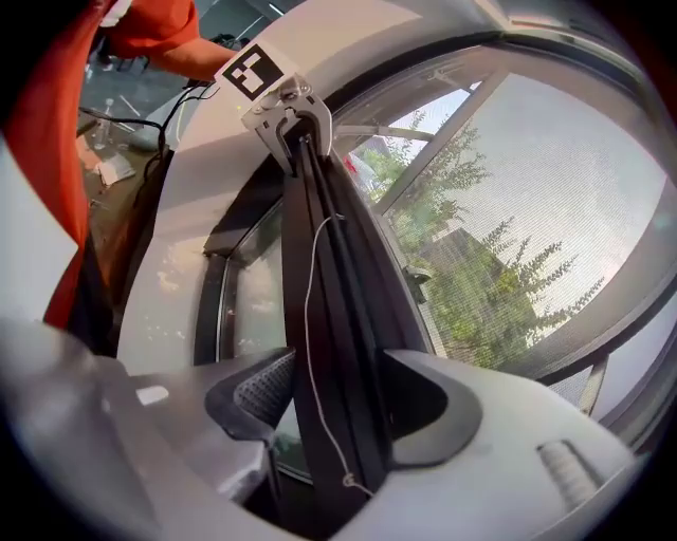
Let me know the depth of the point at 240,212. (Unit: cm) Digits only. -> 50.2
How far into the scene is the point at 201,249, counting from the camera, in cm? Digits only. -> 57.4
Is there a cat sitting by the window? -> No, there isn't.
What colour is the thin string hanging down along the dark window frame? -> The string is white.
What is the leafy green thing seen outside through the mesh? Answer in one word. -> Tree
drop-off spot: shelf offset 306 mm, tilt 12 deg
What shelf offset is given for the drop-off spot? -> 306 mm
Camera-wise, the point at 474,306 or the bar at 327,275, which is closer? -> bar at 327,275
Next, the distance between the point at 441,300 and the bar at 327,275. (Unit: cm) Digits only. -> 40.8
